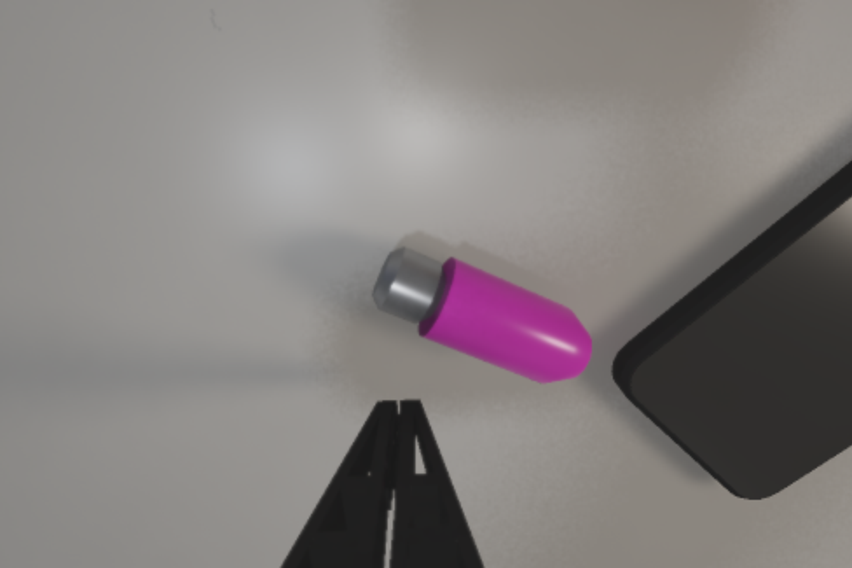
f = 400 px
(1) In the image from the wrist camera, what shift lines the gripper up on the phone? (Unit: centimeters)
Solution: The gripper is lined up with the phone once it moves 11.1 cm to the right and 2.3 cm up.
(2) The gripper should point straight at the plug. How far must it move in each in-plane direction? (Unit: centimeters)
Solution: In the wrist camera view, aligning the jaws with the plug takes a move of 1.9 cm to the right and 2.9 cm up.
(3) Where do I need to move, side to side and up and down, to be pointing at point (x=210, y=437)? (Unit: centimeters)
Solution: To aim the arm at point (x=210, y=437), jog it 5.7 cm to the left and 2.1 cm down.
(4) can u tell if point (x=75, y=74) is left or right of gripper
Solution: Relative to the end effector, point (x=75, y=74) falls on the left.
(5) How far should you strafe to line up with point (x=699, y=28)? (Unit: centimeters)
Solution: Compared with the fingertips, point (x=699, y=28) sits off to the side by 6.6 cm to the right.
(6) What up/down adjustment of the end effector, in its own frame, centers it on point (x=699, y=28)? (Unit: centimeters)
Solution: Aligning the fingers with point (x=699, y=28), as seen in the wrist camera, takes a vertical move of 8.7 cm up.
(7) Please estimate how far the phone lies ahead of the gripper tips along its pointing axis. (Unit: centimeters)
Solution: Along the gripper's pointing direction, the phone lies ahead of the fingertips by 0.9 cm.
